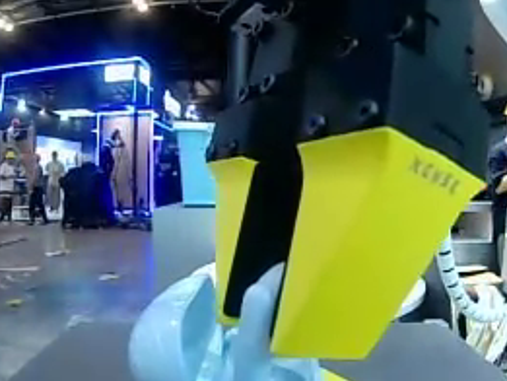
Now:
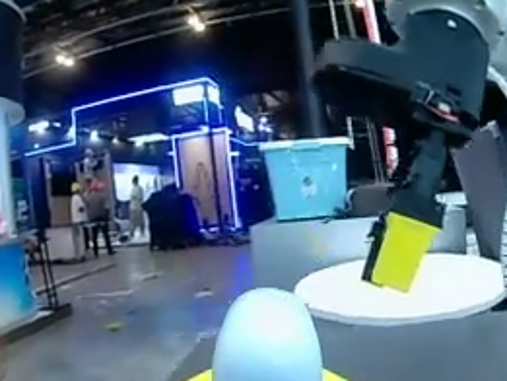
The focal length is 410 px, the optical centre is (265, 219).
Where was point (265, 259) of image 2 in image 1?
[166, 244]
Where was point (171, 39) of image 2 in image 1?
[112, 16]
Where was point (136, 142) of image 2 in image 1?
[62, 116]
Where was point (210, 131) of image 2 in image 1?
[136, 112]
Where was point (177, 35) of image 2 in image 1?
[119, 13]
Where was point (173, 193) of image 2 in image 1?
[91, 171]
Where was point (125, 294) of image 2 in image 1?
[31, 270]
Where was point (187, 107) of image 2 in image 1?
[116, 85]
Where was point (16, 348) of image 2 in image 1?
out of view
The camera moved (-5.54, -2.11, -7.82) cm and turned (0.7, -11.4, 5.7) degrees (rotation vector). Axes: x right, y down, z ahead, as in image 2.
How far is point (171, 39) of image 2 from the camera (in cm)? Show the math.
Same point in image 1: (112, 16)
Lens distortion: too large to triangulate
Depth by eye ≈ 592.7 cm
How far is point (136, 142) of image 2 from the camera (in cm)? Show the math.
Same point in image 1: (62, 116)
Lens distortion: too large to triangulate
Depth by eye ≈ 629.9 cm
